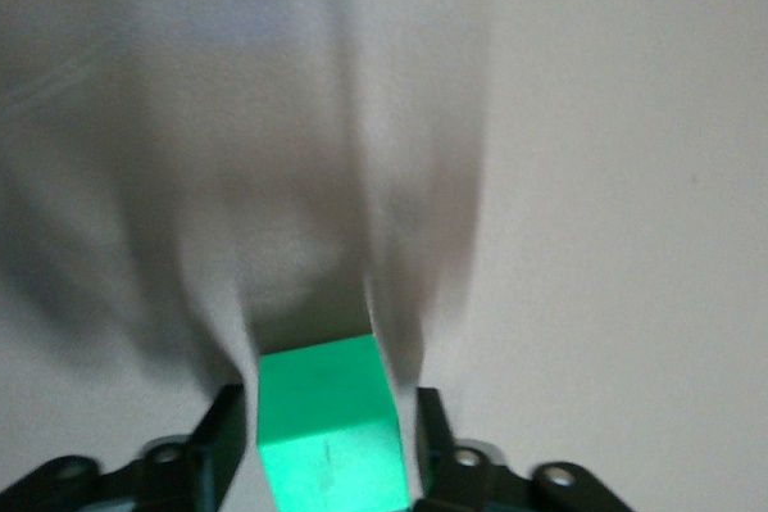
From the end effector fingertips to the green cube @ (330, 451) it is 1.6 inches.
